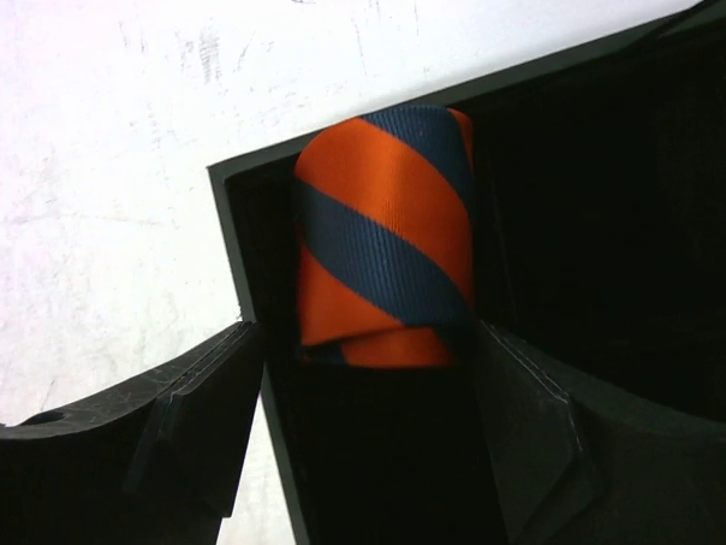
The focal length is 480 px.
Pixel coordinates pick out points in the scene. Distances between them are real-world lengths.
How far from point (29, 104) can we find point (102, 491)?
28.8cm

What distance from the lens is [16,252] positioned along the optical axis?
27.5cm

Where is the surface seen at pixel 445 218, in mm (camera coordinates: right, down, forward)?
(23, -15, 130)

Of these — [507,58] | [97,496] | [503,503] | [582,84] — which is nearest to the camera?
[97,496]

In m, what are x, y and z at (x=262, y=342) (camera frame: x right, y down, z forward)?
(-0.032, 0.022, 0.151)

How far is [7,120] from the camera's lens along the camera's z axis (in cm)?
27.3

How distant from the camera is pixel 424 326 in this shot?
12.2 centimetres

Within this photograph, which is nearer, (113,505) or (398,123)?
(113,505)

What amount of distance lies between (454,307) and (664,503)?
0.07m

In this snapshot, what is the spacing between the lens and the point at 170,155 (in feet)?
0.82

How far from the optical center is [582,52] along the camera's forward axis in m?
0.13

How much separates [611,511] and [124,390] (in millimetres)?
83

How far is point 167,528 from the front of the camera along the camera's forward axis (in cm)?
8.3

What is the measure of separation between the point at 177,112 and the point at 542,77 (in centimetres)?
18.9

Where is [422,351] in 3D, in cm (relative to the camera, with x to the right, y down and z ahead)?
(1.5, 2.1, 12.3)

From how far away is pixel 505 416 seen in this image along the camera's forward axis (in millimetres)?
114

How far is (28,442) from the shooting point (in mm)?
50

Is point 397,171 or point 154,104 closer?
point 397,171

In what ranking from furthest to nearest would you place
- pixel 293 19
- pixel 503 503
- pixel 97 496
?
pixel 293 19 → pixel 503 503 → pixel 97 496

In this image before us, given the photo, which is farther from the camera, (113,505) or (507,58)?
(507,58)

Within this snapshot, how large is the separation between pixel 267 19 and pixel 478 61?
0.11 m

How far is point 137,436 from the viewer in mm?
72

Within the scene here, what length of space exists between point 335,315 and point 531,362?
5.1cm
